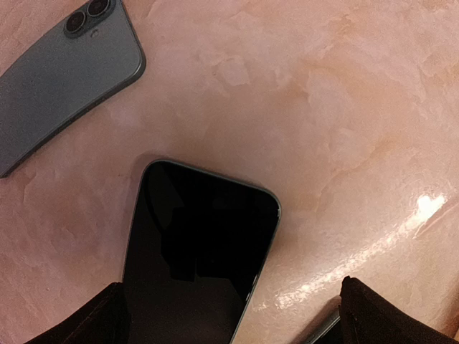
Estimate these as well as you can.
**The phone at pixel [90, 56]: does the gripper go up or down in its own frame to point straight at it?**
Up

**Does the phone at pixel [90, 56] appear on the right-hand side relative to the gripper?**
No

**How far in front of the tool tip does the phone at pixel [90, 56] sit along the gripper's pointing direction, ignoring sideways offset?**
7.6 cm

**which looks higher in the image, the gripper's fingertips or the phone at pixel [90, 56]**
The phone at pixel [90, 56]

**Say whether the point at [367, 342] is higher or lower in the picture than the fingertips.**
Lower

